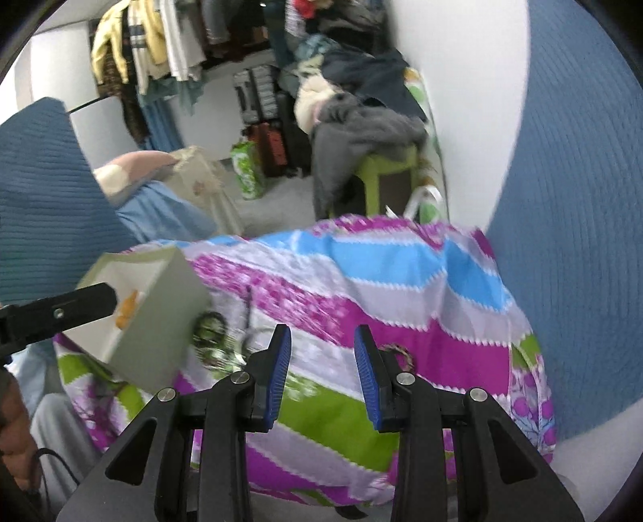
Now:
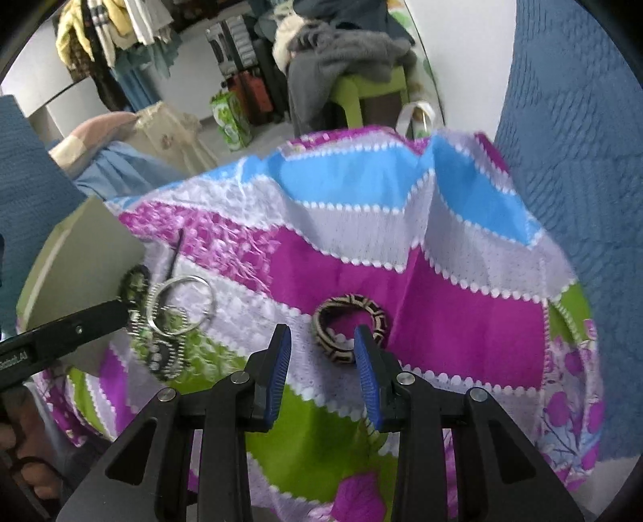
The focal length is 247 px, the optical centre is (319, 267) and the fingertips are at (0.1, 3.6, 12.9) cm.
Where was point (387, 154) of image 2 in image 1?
[413, 249]
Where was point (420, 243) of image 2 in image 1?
[436, 314]
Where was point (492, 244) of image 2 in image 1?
[477, 311]
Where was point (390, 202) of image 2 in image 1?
[414, 283]
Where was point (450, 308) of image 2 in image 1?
[451, 351]
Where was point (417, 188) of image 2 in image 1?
[434, 278]
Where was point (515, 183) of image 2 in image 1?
[497, 264]
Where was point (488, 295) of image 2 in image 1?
[474, 343]
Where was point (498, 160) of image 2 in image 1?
[487, 249]
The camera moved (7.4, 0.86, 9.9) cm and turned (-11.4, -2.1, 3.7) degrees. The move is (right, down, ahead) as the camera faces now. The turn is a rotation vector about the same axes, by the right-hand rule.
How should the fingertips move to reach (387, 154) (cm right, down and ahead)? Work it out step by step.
Same point in image 1: (413, 249)
Lens distortion: noticeable, but triangulation still works here
Without the rotation = (413, 249) rotated by (11.4, 2.1, -3.7) degrees = (424, 191)
Shift in x = 424 - 387 = 37 px
Pixels from centre = 424 - 319 = 105 px
Depth = (focal length × move right - pixels from centre × move ahead) / shift = (247 × 7.4 - 105 × 9.9) / 37 = (1827.8 - 1039.5) / 37 = 788.3 / 37 = 21.3 cm
Right of the camera ≈ 6.6 cm
Down from the camera ≈ -10.8 cm
Offset = (right, down, depth) - fingertips = (6.6, -10.8, 21.3) - (0.1, 3.6, 12.9) = (6.5, -14.4, 8.4) cm
Is that point where the fingertips would close? no
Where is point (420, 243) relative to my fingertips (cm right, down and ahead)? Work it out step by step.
Same point in image 1: (436, 314)
Lens distortion: too large to triangulate
Depth ≈ 13.2 cm
Right of the camera ≈ 5.7 cm
Down from the camera ≈ -1.4 cm
Offset = (right, down, depth) - fingertips = (5.7, -1.4, 13.2) - (0.1, 3.6, 12.9) = (5.6, -5.0, 0.3) cm
Is that point where the fingertips would close? no
